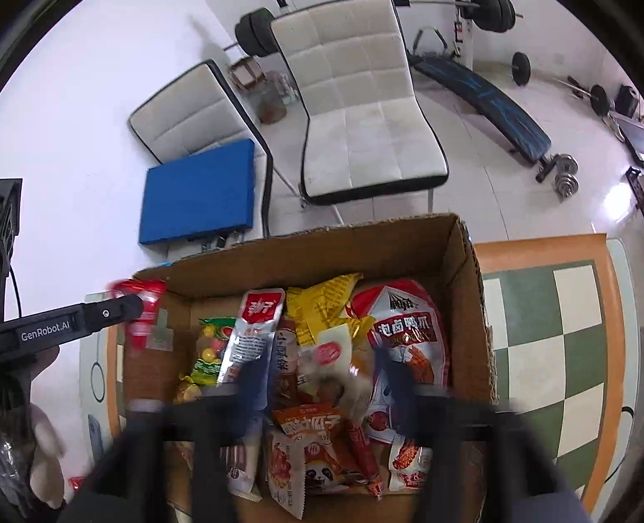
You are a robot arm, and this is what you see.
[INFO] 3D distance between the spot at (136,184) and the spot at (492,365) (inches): 40
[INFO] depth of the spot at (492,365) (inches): 4
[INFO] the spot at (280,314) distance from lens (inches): 9
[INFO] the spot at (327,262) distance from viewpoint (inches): 8
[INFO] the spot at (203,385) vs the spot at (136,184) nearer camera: spot at (203,385)
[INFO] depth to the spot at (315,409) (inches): 8
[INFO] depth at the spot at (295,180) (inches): 50
